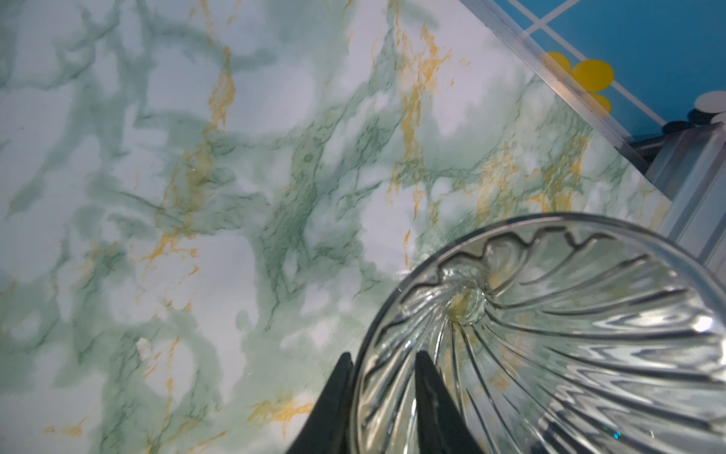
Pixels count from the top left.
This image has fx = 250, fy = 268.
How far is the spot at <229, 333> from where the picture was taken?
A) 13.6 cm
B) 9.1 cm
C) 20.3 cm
A
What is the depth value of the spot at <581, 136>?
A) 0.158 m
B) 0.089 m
A
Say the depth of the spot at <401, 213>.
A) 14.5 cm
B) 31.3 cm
A
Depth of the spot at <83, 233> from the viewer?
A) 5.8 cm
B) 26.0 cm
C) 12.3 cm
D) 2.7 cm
C
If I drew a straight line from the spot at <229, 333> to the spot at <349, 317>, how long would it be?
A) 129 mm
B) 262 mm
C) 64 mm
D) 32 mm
C
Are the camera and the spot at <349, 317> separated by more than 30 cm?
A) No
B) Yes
A
